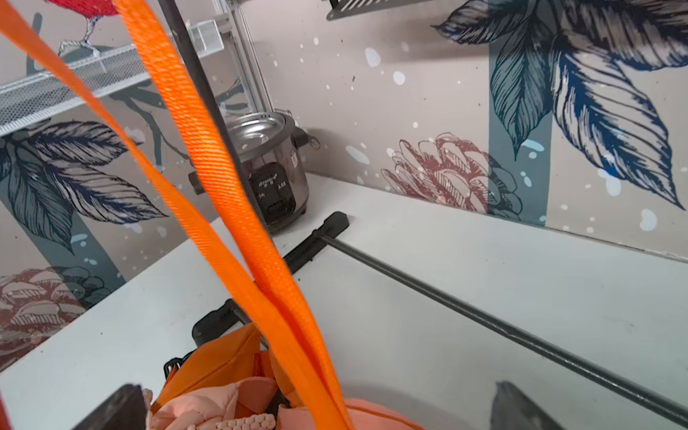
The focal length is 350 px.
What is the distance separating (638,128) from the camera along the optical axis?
446 mm

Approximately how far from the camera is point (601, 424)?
1.112 ft

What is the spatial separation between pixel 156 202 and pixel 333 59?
0.481m

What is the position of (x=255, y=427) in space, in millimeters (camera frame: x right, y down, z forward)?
(-85, 185, 328)

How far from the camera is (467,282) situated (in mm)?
494

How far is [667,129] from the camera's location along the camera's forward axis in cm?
42.9

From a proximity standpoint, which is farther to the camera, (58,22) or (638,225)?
(58,22)

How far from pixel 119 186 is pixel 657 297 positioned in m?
0.866

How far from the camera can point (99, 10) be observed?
59.5 cm

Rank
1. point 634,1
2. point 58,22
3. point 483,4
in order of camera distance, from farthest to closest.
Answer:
point 58,22 > point 483,4 > point 634,1

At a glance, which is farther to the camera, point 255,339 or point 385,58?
point 385,58

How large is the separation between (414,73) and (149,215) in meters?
0.612

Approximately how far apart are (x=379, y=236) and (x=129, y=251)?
0.541 metres

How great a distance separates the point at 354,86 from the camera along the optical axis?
2.245 feet

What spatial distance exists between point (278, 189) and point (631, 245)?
1.724 ft

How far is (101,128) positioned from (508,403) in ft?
2.551

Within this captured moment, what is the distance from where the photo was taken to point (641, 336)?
0.393 m

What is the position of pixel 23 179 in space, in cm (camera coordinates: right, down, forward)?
(-56.6, -5.8, 56.8)

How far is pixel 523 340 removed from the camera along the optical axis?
0.408 m

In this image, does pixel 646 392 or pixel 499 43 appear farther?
pixel 499 43

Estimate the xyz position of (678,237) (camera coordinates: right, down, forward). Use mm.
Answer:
(414, 24, 474)

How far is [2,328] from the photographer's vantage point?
58.9 cm

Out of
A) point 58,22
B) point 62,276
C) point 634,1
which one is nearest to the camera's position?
point 634,1
